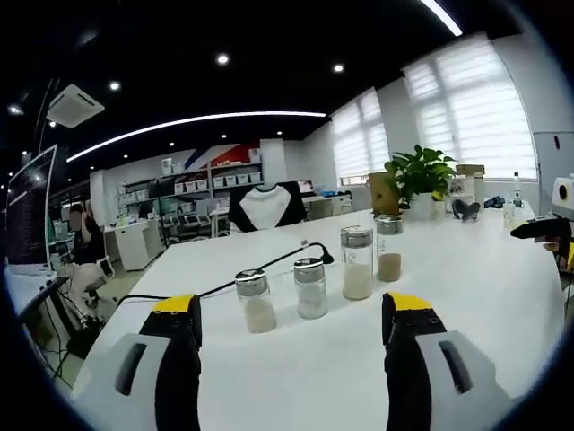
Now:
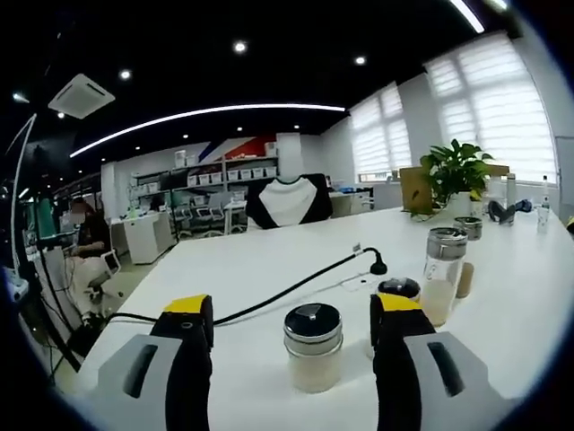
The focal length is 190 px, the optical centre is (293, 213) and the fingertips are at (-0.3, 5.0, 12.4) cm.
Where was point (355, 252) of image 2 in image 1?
[303, 246]
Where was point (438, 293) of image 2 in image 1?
[357, 275]
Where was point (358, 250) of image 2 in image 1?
[305, 244]
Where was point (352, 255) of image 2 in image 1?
[300, 248]
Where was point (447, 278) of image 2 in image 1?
[367, 264]
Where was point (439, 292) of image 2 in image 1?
[359, 275]
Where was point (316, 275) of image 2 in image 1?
[269, 264]
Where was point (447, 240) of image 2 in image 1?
[354, 233]
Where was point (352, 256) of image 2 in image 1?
[300, 249]
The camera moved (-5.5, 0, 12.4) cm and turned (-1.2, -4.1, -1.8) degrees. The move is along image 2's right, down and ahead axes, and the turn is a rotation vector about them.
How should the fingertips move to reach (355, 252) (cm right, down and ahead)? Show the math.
In image 1: (303, 246)
Lens distortion: too large to triangulate
Depth ≈ 32.0 cm
Right of the camera ≈ 11.1 cm
Down from the camera ≈ 6.9 cm
From the fingertips = (right, down, depth) − fingertips = (11.1, 6.9, 32.0) − (-0.3, 5.0, 12.4) = (11.4, 1.9, 19.6) cm
Between the fingers? no
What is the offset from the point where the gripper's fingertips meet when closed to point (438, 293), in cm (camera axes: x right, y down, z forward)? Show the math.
In image 1: (357, 275)
Lens distortion: too large to triangulate
Depth ≈ 15.7 cm
Right of the camera ≈ 16.8 cm
Down from the camera ≈ 9.2 cm
From the fingertips = (right, down, depth) − fingertips = (16.8, 9.2, 15.7) − (-0.3, 5.0, 12.4) = (17.1, 4.2, 3.3) cm
Between the fingers? no
